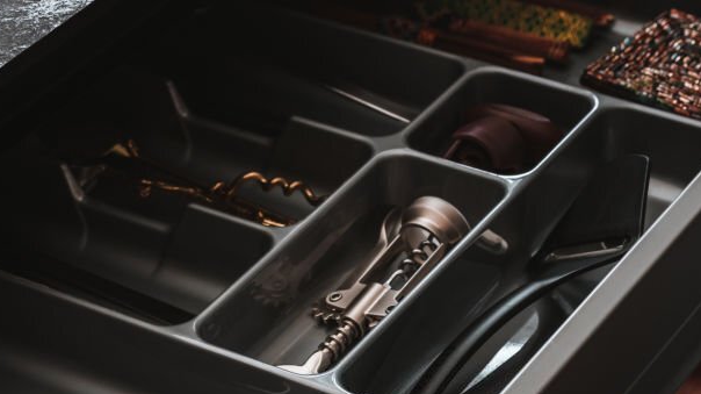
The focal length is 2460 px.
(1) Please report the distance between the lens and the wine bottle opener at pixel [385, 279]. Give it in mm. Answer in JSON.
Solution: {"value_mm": 1634}
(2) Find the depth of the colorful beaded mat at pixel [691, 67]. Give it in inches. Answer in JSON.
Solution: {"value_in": 67.3}
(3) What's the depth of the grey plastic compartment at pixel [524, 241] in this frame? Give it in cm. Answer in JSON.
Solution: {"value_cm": 164.5}
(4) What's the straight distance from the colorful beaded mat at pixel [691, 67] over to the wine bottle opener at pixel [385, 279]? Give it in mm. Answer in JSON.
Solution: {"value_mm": 270}
